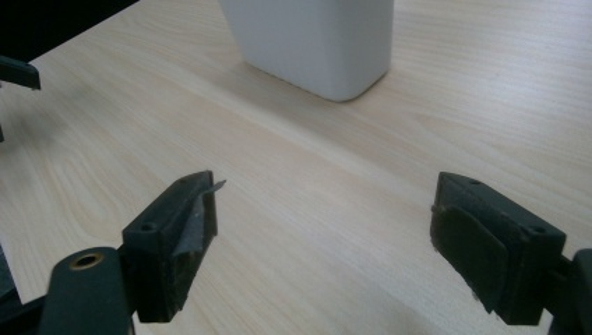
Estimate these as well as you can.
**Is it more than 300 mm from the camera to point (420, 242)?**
No.

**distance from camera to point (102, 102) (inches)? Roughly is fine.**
13 in.

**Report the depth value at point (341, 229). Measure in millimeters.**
172 mm.

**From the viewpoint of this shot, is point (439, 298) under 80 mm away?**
No.

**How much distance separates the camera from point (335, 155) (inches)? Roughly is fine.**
8 in.

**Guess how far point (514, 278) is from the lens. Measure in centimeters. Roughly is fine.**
7 cm.

